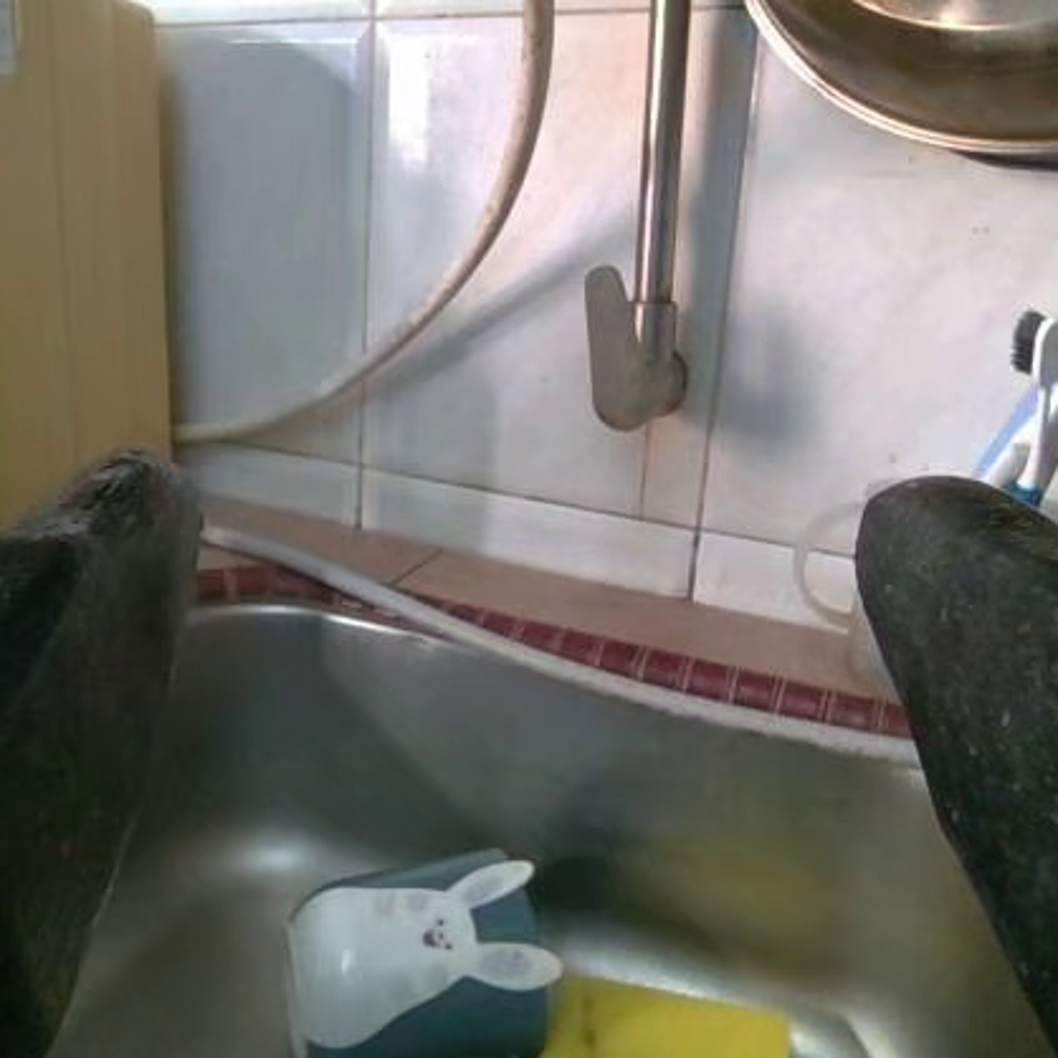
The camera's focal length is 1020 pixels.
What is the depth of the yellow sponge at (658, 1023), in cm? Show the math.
Actual span: about 9.4 cm
Edge pixels: (553, 1023), (785, 1023)
Apparent span = 785 - 553 = 232 px
Distance from the camera = focal length * actual span / apparent span = 1020 * 9.4 / 232 = 41.3 cm
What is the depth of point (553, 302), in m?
0.510
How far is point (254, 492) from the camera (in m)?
0.612
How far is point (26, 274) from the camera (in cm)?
47.7
